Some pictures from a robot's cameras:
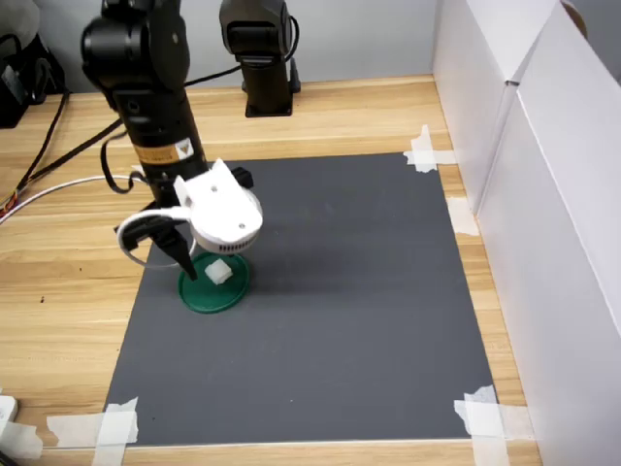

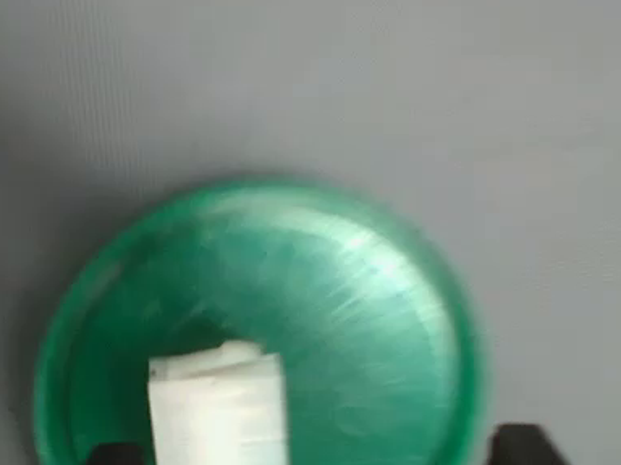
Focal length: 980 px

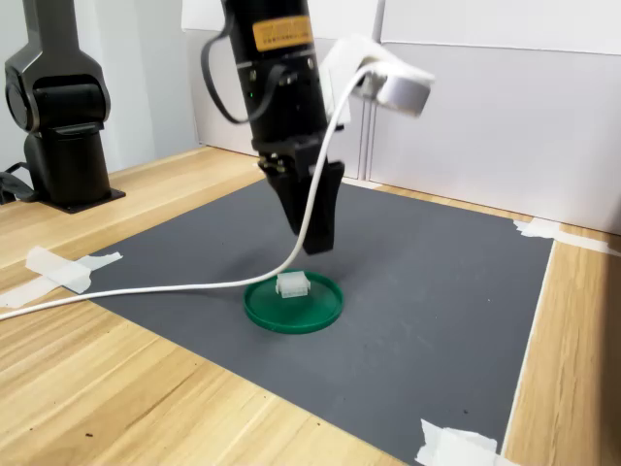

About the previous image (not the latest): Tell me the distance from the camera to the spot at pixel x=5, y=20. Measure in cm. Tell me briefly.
Somewhere near 16.2 cm.
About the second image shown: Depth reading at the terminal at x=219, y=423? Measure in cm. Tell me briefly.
The terminal at x=219, y=423 sits about 18.2 cm away.
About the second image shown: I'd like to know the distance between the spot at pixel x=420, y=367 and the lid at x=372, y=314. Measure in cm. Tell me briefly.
That's roughly 1.6 cm.
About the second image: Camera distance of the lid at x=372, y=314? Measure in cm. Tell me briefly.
I'd say 19.2 cm.
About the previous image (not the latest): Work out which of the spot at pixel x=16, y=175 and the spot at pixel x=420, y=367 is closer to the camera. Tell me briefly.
The spot at pixel x=16, y=175, it seems.
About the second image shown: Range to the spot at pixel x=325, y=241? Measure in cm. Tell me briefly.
Its depth is about 18.5 cm.
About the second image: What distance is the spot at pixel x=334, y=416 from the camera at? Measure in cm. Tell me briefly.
Estimated at 19.5 cm.
